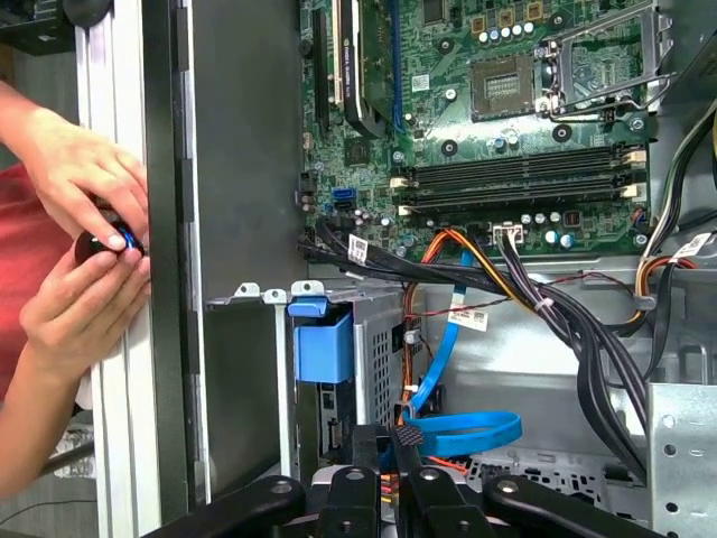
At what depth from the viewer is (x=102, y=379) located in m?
0.494

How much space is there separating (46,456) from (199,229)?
0.512 metres

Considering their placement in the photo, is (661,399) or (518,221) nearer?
(661,399)

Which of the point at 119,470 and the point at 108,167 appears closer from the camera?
the point at 108,167

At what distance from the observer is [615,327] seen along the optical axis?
256 mm

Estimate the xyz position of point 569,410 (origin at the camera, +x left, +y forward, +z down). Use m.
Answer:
(-0.151, 0.313, 0.097)

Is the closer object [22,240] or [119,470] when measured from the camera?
[119,470]

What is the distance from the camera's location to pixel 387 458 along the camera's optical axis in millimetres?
152

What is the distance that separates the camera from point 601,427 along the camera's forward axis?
19.7 cm

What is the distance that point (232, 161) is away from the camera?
26.2 centimetres

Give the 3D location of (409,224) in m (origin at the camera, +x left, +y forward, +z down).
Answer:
(-0.040, 0.335, -0.037)

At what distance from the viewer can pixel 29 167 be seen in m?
0.421

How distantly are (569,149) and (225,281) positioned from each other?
0.236 metres

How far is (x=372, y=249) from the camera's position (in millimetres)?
273

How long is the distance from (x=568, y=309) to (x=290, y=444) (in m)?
0.166

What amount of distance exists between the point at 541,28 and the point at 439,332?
0.223 m

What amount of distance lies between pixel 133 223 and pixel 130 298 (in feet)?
0.245

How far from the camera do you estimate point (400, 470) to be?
123mm

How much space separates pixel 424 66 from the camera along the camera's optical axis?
33.1 centimetres

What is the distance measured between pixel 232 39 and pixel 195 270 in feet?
0.479

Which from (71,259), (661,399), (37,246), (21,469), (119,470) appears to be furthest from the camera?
(37,246)

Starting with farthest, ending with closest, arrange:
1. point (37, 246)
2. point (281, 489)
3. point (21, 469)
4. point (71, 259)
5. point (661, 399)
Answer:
point (37, 246), point (21, 469), point (71, 259), point (661, 399), point (281, 489)

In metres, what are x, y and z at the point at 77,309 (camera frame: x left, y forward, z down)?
(0.256, 0.405, 0.033)
